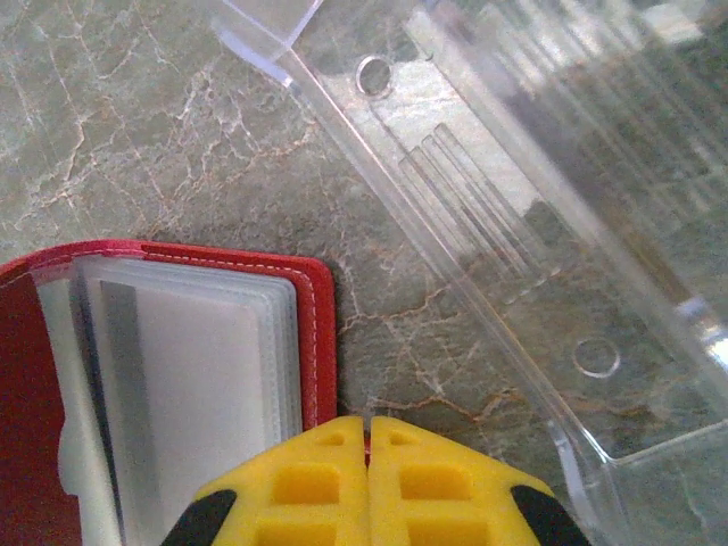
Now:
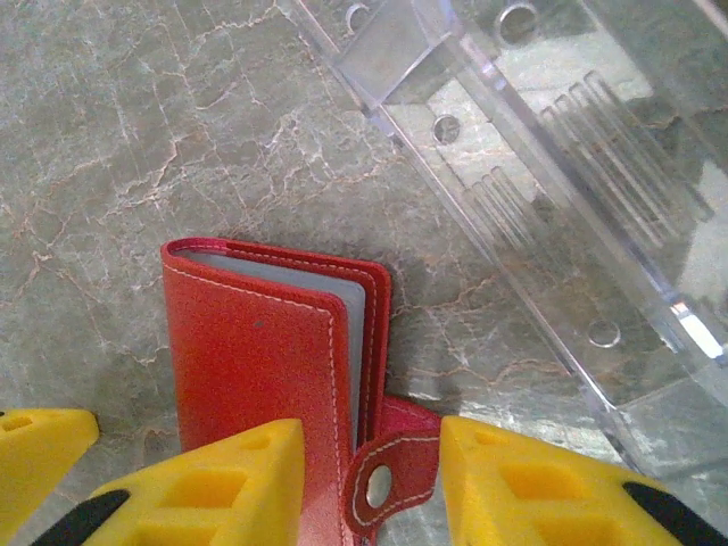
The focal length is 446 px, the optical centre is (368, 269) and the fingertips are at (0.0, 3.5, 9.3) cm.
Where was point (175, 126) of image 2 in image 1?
[79, 103]
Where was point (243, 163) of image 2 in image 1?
[155, 141]
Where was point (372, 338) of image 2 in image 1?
[312, 350]
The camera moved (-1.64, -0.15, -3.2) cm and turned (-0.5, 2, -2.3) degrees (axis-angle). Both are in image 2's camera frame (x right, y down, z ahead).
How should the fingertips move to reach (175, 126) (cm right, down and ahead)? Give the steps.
Same point in image 1: (79, 103)
Lens distortion: small
With the camera's turn undone = (79, 103) rotated by (0.5, -2, 2.3) degrees = (63, 82)
Disparity in x = 63 - 175 = -112 px
Pixels from centre = 63 - 368 = -305 px
Depth = (focal length * move right - pixels from centre * move ahead) / disparity = (446 * (-1.64) - (-305) * (-3.2)) / (-112) = (-731.44 - 976) / (-112) = -1707.44 / (-112) = 15.2 cm
Right of the camera = (x - centre x) * depth / focal length = (175 - 368) * 15.2 / 446 = -6.6 cm
Down from the camera = (y - centre y) * depth / focal length = (126 - 269) * 15.2 / 446 = -4.9 cm
From the fingertips = (right, down, depth) - fingertips = (-6.6, -4.9, 15.2) - (0.0, 3.5, 9.3) = (-6.6, -8.4, 5.9) cm
Between the fingers? no
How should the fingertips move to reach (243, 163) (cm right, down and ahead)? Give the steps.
Same point in image 1: (155, 141)
Lens distortion: small
With the camera's turn undone = (155, 141) rotated by (0.5, -2, 2.3) degrees = (140, 126)
Disparity in x = 140 - 243 = -103 px
Pixels from centre = 140 - 368 = -228 px
Depth = (focal length * move right - pixels from centre * move ahead) / disparity = (446 * (-1.64) - (-228) * (-3.2)) / (-103) = (-731.44 - 729.6) / (-103) = -1461.04 / (-103) = 14.2 cm
Right of the camera = (x - centre x) * depth / focal length = (243 - 368) * 14.2 / 446 = -4.0 cm
Down from the camera = (y - centre y) * depth / focal length = (163 - 269) * 14.2 / 446 = -3.4 cm
From the fingertips = (right, down, depth) - fingertips = (-4.0, -3.4, 14.2) - (0.0, 3.5, 9.3) = (-4.0, -6.9, 4.9) cm
Between the fingers? no
